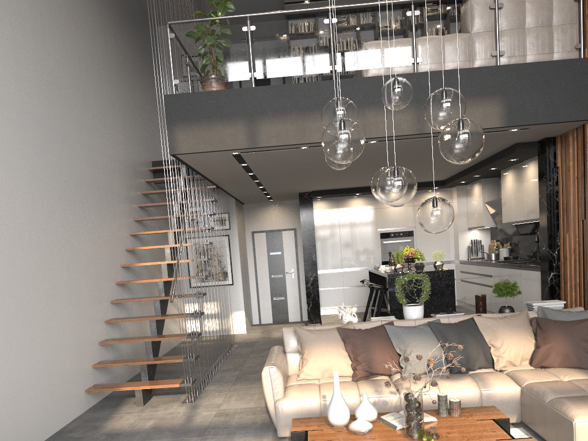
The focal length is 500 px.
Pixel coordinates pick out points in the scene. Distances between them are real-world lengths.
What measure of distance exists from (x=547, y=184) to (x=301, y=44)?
3.24 m

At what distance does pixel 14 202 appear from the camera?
14.8 ft

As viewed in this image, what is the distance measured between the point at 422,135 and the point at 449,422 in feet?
10.4

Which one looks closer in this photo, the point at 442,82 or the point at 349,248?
the point at 442,82

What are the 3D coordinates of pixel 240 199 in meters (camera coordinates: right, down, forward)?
(-1.06, -0.40, 10.09)

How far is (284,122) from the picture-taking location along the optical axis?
17.7 feet

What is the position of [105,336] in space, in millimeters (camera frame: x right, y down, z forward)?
(-2299, 1409, 6013)

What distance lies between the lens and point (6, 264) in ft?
13.9

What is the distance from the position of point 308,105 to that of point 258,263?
615 centimetres

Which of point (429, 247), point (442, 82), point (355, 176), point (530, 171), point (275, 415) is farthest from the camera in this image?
point (429, 247)

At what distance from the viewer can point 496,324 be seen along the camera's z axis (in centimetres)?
452

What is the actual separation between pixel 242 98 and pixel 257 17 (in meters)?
5.42

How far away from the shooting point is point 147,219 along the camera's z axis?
765 centimetres

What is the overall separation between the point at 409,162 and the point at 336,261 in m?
3.37

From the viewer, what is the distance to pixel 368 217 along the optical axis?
10028 millimetres

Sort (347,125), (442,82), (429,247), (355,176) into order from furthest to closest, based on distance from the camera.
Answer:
1. (429,247)
2. (355,176)
3. (442,82)
4. (347,125)

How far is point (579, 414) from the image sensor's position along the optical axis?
3138 millimetres

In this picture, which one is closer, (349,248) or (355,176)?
(355,176)

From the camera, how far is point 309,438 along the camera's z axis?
10.0ft

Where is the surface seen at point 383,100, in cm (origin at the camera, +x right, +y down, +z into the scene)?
(48, -64, 286)

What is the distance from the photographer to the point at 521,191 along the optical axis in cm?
723

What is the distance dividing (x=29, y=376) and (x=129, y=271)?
288cm

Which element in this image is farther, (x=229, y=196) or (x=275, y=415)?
(x=229, y=196)
